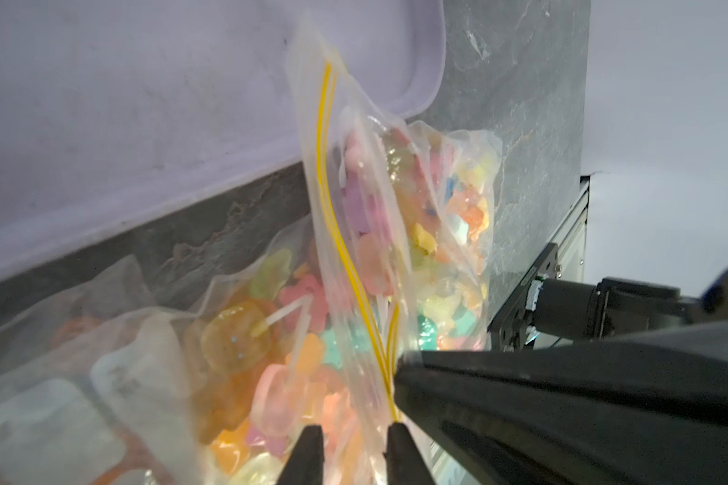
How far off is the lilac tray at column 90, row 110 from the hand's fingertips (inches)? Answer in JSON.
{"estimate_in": 4.4}
